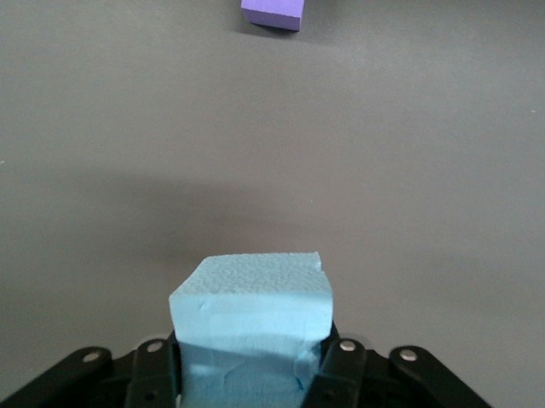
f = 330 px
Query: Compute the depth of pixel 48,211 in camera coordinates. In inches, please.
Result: Around 18.5 inches.
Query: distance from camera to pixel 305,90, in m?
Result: Pixel 305,90 sits about 0.403 metres away.
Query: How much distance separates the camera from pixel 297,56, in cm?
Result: Close to 39.3 centimetres.
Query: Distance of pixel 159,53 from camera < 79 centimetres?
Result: yes
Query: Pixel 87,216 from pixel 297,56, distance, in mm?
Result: Around 361 millimetres, point to point.
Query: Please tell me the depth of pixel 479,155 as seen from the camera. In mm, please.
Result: Its depth is about 412 millimetres.
